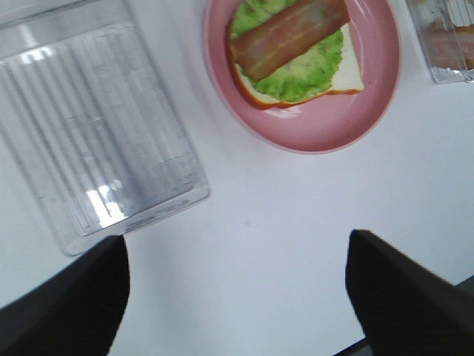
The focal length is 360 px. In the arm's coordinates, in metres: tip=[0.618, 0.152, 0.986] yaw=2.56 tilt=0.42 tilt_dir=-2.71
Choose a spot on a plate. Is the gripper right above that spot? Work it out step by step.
Plate: at (323, 125)
Going straight down, the gripper lands at: (172, 189)
Gap right in the image ≈ 0.159 m
Gap up in the image ≈ 0.067 m
Image right, in the arm's axes = (cos(yaw), sin(yaw)) = (cos(2.56), sin(2.56)) = (-0.836, 0.549)
Image up, in the arm's axes = (-sin(yaw), cos(yaw)) = (-0.549, -0.836)
Move = gap right × image right + gap up × image up = 0.159 × (-0.836, 0.549) + 0.067 × (-0.549, -0.836) = (-0.170, 0.031) m
New position = tip + move = (0.618, 0.152) + (-0.170, 0.031) = (0.448, 0.183) m
Distance to move = √((-0.170)² + 0.031²) = 0.173 m
Lined up (within 0.02 m)? 0.173 ≥ 0.02, so no
